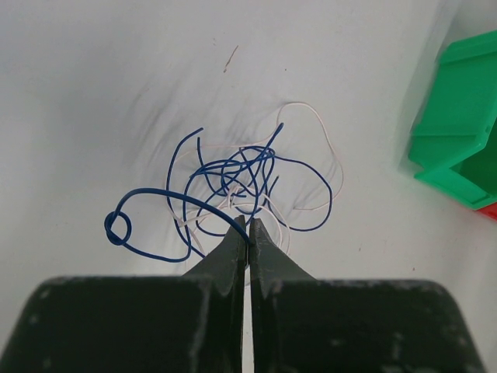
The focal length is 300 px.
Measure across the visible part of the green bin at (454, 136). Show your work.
True size: about 17.7 cm
Edge pixels: (453, 43), (453, 196)
Size in the image = 196 - 43 = 153 px
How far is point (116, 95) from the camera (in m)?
0.209
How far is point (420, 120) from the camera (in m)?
0.346
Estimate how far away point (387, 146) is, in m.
0.331
